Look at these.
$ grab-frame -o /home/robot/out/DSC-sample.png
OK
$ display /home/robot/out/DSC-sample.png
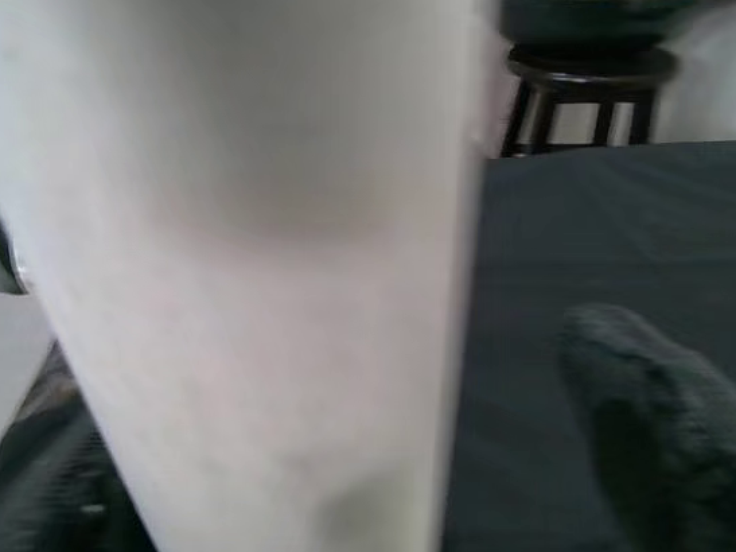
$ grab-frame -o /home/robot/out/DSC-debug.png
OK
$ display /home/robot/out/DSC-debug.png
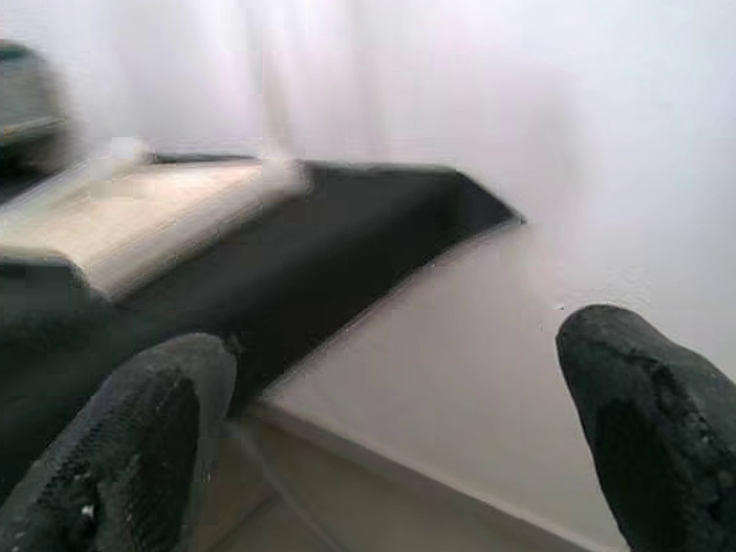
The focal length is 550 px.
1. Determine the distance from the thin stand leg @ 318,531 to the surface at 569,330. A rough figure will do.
0.93 meters
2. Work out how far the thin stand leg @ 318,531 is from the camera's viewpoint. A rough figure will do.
0.92 meters
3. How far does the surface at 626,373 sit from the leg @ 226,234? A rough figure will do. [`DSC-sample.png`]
0.06 meters
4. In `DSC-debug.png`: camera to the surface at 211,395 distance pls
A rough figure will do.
0.08 meters
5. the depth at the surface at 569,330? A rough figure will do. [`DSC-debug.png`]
0.09 meters
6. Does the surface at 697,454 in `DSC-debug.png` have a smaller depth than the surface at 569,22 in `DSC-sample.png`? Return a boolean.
True
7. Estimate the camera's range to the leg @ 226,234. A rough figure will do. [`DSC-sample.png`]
0.05 meters
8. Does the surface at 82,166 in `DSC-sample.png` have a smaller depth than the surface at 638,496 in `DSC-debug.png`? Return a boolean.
True
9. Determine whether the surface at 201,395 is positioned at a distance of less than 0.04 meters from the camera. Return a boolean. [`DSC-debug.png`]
False
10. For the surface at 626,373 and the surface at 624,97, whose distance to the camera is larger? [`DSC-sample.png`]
The surface at 624,97
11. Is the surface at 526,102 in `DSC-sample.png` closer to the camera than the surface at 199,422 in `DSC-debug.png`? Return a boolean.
False
